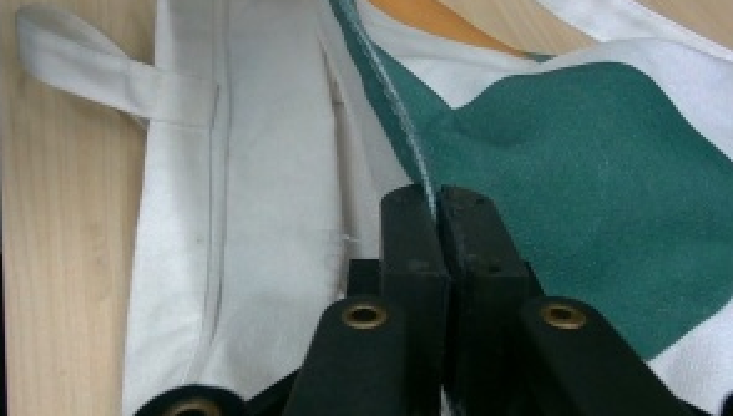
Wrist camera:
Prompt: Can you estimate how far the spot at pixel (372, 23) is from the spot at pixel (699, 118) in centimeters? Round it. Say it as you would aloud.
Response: eighteen centimetres

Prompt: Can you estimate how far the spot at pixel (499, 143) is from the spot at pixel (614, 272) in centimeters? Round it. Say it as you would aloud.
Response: seven centimetres

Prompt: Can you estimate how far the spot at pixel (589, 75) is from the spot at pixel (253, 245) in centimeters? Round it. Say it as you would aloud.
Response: eighteen centimetres

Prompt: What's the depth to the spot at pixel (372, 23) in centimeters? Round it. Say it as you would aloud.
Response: thirty-one centimetres

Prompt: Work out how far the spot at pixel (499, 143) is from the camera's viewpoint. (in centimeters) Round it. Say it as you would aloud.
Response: twenty-four centimetres

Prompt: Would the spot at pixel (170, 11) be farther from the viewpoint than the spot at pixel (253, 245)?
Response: yep

